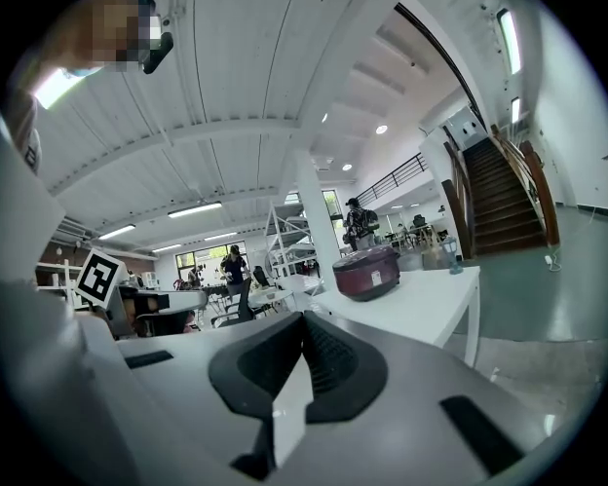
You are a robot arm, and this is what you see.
**Question:** What's nearer the camera in this picture, the spot at x=231, y=177 or the spot at x=293, y=142?
**Answer:** the spot at x=293, y=142

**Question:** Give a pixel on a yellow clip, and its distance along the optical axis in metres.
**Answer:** The camera can't see the yellow clip from here.

**Question:** How do the spot at x=255, y=176 and the rice cooker compare, which is closer to the camera?
**Answer:** the rice cooker

**Question:** Farther one, the spot at x=247, y=313 or the spot at x=339, y=159?
**Answer:** the spot at x=339, y=159

